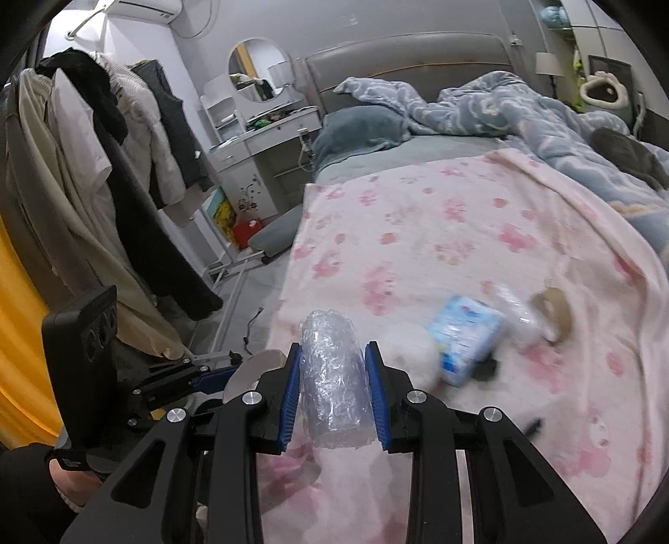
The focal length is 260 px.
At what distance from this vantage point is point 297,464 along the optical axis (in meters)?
0.17

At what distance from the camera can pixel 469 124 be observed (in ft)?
2.15

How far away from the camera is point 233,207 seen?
1.63 metres

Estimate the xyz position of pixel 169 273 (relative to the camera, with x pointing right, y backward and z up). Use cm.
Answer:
(-44.2, -58.8, 2.5)

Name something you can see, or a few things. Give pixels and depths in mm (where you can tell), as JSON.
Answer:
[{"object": "grey pillow", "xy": [360, 125], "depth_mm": 861}, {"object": "crumpled clear plastic bottle", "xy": [332, 376]}, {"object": "clothes rack", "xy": [105, 137]}, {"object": "blue-and-white tissue pack", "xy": [466, 339], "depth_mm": 182}, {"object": "dressing table", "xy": [268, 125], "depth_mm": 1319}, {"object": "blue duvet", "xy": [523, 112], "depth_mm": 376}]

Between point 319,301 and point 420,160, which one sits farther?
point 420,160

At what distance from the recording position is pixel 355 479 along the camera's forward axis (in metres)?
0.14

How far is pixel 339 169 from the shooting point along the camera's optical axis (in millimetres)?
752

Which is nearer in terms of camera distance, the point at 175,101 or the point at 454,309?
the point at 454,309

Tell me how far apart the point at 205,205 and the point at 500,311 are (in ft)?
5.10

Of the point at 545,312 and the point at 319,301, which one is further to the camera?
the point at 319,301

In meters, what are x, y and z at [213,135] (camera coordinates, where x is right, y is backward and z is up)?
(-0.867, -1.483, 1.056)

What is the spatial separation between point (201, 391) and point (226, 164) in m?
1.63

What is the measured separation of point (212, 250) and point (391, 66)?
5.229ft

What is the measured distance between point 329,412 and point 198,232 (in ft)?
4.72

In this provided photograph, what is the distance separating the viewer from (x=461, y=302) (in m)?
0.21

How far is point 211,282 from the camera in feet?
4.46

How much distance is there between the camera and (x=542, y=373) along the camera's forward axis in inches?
5.81
